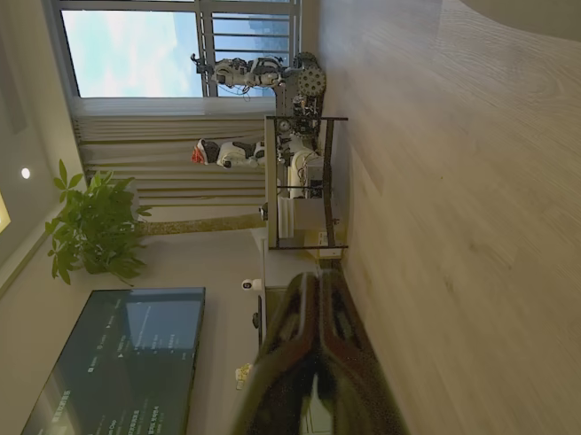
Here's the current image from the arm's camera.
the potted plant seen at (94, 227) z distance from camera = 139 in.
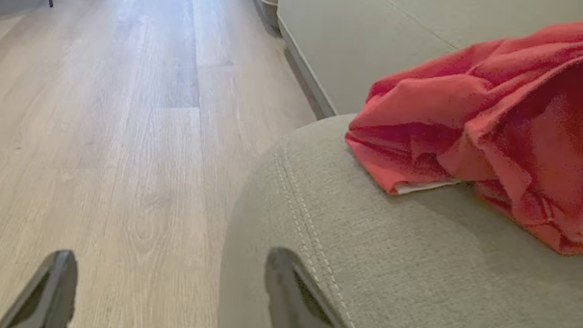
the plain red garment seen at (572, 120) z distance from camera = 10 in.
